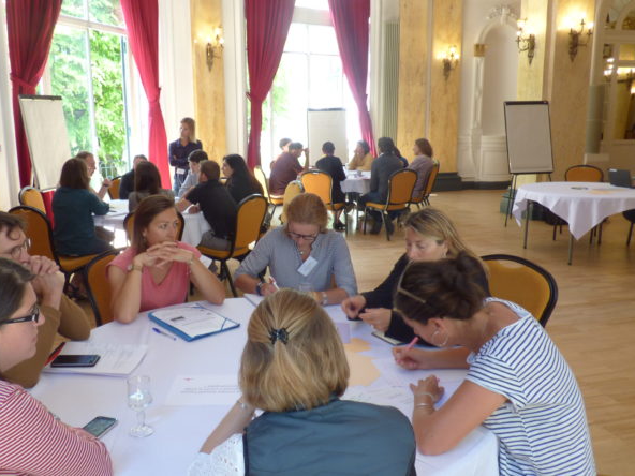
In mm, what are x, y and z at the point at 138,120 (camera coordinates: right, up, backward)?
(-2610, 1716, -8551)

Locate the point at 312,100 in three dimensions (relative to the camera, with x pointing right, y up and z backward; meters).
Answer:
(-0.10, 2.65, -11.48)

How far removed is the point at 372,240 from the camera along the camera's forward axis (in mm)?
7494

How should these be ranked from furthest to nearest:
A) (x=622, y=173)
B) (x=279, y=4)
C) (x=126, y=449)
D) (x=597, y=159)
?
(x=597, y=159) → (x=279, y=4) → (x=622, y=173) → (x=126, y=449)

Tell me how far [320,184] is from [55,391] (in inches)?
231

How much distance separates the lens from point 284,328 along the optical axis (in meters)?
1.16

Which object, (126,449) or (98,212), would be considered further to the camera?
(98,212)

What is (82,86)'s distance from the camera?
291 inches

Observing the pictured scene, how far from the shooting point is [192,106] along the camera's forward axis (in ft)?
29.2

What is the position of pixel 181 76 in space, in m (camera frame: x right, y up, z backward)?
(-2.03, 2.41, -8.78)

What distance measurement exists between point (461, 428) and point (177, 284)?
1.55 metres

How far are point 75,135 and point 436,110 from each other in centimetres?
692

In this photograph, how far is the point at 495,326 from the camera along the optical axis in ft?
5.00

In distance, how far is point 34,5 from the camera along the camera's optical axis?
591 cm

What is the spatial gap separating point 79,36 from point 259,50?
3.35m

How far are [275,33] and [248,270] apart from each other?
803 cm

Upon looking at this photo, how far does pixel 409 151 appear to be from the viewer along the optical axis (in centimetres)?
1154

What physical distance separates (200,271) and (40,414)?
4.45ft

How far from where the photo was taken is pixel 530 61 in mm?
9005

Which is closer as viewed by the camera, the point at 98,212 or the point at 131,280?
the point at 131,280

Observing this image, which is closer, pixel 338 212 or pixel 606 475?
pixel 606 475

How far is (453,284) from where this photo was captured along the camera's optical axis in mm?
1517

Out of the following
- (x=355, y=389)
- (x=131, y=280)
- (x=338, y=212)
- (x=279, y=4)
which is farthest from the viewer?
(x=279, y=4)
